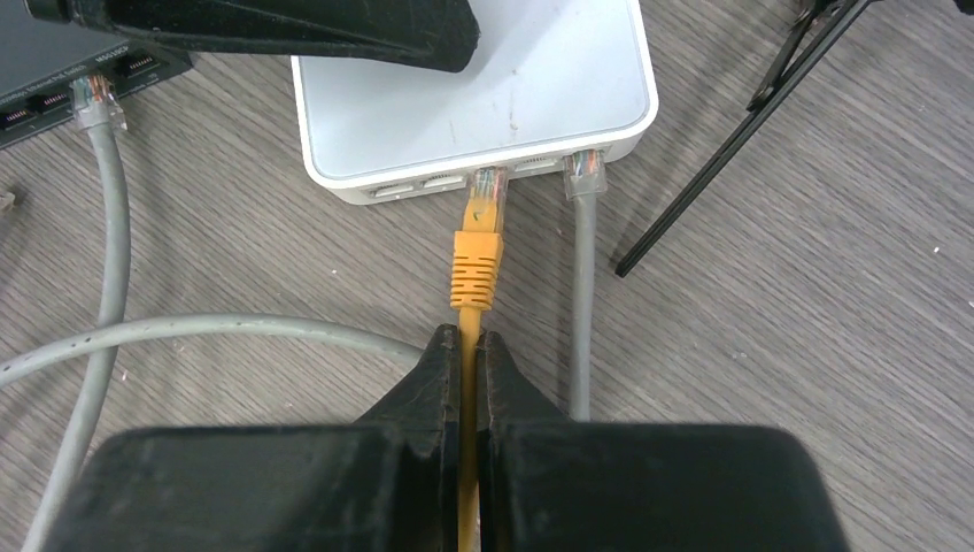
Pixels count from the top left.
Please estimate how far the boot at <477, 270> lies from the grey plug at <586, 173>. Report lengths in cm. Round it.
5 centimetres.
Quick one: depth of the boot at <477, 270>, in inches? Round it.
5 inches.
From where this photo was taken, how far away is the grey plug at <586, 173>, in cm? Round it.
15 centimetres.
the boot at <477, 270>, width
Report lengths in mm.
12 millimetres.
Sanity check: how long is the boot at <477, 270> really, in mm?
20 millimetres.
